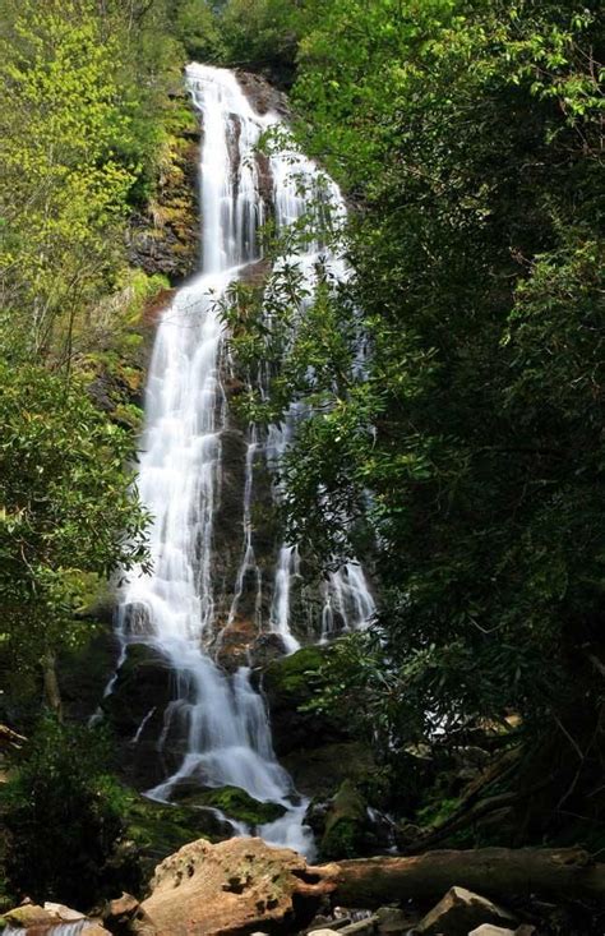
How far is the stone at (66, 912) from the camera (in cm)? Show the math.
Opposite edges: (44, 903), (83, 921)
True size ≈ 41.8 cm
Apparent size = √((83 − 44)² + (921 − 903)²) = 43 px
Focal length ≈ 920 px
Depth = focal length × true size ÷ apparent size = 920 × 41.8 ÷ 43 = 894.3 cm
